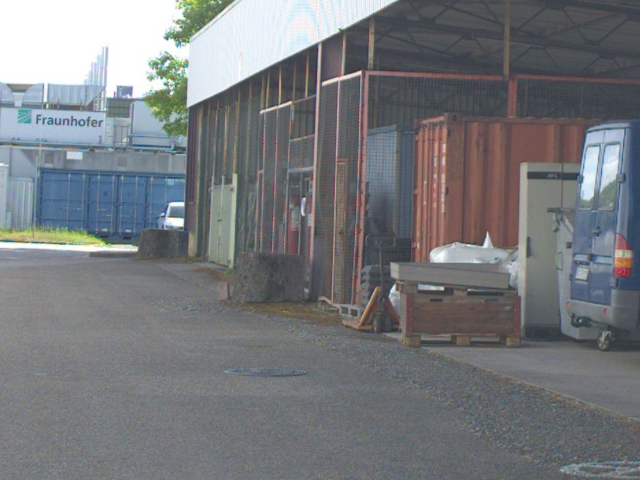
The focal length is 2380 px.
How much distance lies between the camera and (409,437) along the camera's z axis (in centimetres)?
1547

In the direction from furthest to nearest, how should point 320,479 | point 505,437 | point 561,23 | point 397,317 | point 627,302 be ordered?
point 561,23
point 397,317
point 627,302
point 505,437
point 320,479

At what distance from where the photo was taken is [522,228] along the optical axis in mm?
29128

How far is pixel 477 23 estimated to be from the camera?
48.0m

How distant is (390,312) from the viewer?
2768cm

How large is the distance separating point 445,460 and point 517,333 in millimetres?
10874

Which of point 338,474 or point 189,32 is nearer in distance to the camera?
point 338,474

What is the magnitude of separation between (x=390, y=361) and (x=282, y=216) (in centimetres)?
2296

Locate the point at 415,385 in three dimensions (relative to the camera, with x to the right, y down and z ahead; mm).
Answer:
(798, 1197, 19744)

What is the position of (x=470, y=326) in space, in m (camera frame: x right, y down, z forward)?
(1.58, 0.90, 24.96)

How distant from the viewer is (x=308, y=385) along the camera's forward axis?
19.5 m

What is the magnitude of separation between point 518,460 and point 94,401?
431cm

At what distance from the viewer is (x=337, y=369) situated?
21173mm

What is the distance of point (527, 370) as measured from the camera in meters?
21.6

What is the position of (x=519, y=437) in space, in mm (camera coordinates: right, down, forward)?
(1299, 1285, 15548)

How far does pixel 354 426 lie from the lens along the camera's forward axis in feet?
53.0

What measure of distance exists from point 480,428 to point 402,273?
1377 cm

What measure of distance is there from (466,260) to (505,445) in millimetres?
12835

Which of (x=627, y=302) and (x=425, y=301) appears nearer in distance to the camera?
(x=627, y=302)

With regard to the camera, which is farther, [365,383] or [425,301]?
[425,301]

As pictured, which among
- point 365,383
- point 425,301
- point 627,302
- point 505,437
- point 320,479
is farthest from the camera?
point 425,301

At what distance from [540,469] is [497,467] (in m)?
0.25

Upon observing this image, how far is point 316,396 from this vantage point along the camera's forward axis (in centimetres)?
1849
